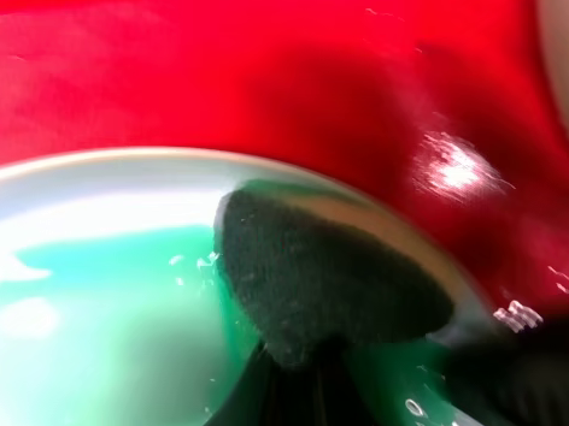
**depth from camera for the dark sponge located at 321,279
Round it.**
About 10 cm from the camera.

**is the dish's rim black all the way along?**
No, the rim is whitish.

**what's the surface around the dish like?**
Shiny and red

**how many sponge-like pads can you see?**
I can see just one.

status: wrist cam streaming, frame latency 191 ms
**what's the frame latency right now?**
191 ms

